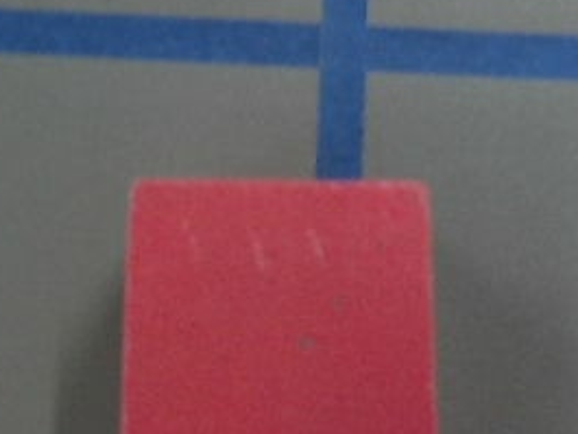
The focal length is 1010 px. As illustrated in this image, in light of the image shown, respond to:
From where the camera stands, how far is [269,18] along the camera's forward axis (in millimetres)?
218

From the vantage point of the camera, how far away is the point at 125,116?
0.710 ft

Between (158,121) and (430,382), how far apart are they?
0.09 m

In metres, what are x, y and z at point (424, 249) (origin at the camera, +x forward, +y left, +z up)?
(0.165, -0.021, -0.005)

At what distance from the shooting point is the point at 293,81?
0.22 metres

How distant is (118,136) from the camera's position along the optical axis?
8.50 inches

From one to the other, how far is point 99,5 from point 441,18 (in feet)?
0.25

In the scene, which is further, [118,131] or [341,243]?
[118,131]

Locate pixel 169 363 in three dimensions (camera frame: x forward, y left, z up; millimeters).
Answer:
(164, 19, -23)

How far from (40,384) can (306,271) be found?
0.252 ft

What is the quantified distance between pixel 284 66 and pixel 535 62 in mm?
54

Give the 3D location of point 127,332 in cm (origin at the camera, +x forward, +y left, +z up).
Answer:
(16.5, 2.6, -1.9)

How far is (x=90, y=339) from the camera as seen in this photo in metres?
0.21

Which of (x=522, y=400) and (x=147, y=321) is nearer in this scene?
(x=147, y=321)

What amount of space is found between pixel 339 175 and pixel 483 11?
0.05m

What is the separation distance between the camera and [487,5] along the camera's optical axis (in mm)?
219

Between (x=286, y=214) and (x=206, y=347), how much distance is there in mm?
25

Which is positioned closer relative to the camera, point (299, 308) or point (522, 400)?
point (299, 308)

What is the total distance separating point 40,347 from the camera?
0.698ft

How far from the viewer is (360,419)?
164 millimetres

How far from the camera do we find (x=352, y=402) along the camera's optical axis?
16.4cm
